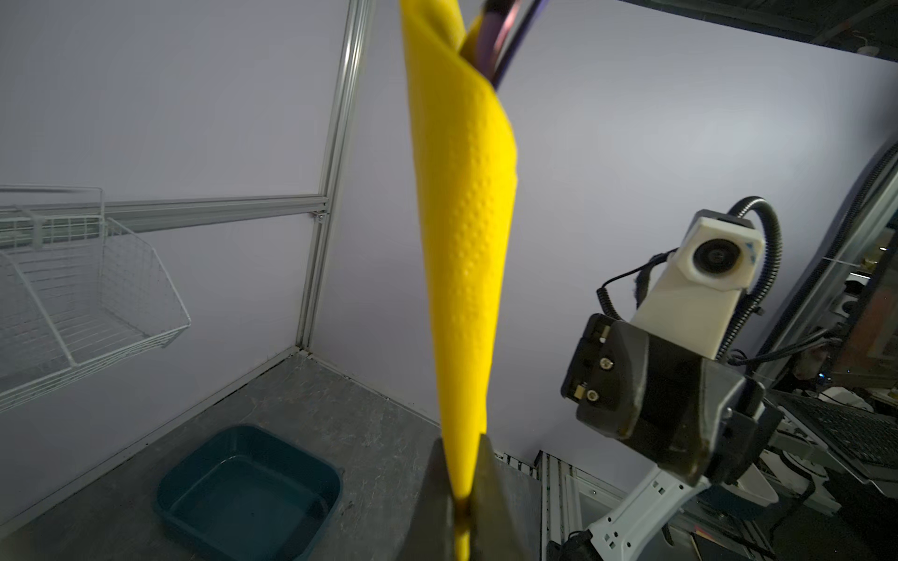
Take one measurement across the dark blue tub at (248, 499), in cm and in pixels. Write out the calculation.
Physical size ≈ 24.1 cm
Opposite edges: (177, 465), (319, 536)
Size in pixels = √((319 − 177)² + (536 − 465)²) = 159 px
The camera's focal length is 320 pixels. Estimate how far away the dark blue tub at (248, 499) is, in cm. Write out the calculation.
Distance = focal length × physical size / size in pixels = 320 × 24.1 / 159 = 48.5 cm
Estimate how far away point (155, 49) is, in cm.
40.9
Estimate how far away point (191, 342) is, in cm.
60.4
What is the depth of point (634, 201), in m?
0.644
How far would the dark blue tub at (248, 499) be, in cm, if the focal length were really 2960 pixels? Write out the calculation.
Distance = focal length × physical size / size in pixels = 2960 × 24.1 / 159 = 448.7 cm
